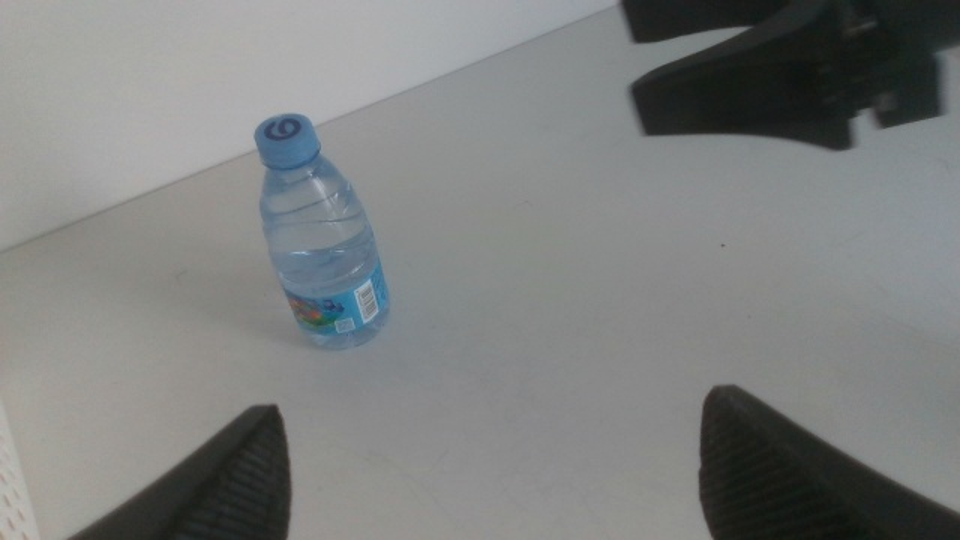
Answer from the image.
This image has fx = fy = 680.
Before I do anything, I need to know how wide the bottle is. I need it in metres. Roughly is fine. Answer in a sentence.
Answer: I'd say 0.06 m.
